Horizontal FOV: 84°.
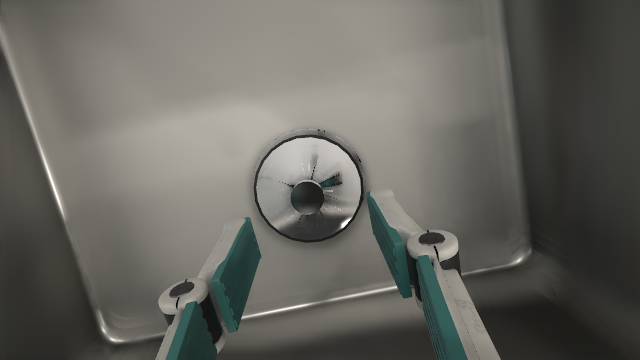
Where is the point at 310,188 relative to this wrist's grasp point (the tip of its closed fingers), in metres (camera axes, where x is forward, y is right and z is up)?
(0.060, -0.003, 0.024)

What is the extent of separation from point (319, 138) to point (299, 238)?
75 millimetres

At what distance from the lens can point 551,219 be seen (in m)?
0.250

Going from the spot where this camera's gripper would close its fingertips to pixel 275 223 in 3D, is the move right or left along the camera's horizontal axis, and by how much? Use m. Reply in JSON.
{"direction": "left", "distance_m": 0.029}

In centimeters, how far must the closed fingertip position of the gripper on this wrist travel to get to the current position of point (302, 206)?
6.4

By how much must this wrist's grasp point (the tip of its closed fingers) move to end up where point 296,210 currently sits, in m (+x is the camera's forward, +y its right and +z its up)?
(0.088, -0.013, 0.007)

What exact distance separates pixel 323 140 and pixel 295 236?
0.074 meters

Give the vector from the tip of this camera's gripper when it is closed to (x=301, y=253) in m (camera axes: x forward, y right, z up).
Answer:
(0.116, -0.011, -0.030)

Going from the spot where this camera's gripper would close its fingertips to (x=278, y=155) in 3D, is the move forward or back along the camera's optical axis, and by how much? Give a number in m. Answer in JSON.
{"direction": "forward", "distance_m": 0.083}

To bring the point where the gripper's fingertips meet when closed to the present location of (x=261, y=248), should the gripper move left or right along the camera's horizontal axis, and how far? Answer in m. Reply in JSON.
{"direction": "left", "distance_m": 0.043}

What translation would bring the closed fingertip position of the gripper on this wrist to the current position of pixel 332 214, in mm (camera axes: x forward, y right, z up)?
(89, 13, 4)

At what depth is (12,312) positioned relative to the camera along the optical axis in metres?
0.225

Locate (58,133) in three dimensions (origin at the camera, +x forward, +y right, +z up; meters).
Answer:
(0.271, -0.199, 0.035)

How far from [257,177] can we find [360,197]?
7.6cm

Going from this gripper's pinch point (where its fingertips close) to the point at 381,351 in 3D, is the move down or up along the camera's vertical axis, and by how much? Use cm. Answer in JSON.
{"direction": "down", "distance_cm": 7.8}

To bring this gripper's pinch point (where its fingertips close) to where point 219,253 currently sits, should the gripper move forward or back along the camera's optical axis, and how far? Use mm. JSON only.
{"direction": "back", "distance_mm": 22}

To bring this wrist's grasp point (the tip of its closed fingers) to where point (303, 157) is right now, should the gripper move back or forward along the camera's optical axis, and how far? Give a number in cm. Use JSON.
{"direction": "forward", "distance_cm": 8.2}

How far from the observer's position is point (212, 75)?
0.865ft

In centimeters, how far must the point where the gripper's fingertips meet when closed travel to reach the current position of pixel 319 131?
11.9

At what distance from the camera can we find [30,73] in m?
0.264
